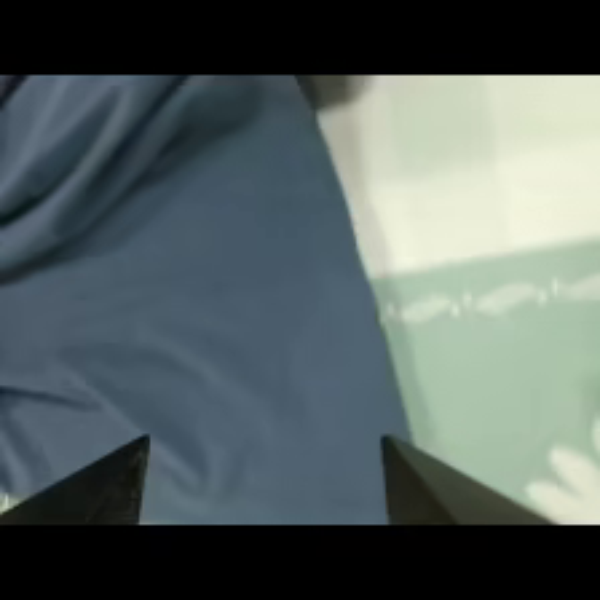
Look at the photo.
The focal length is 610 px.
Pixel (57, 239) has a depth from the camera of 357 millimeters.
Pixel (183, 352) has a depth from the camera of 366 millimeters.
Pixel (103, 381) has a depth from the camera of 394 millimeters.
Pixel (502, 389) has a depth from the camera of 279 millimeters.
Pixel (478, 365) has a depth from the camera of 282 millimeters.
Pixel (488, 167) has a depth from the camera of 261 millimeters.
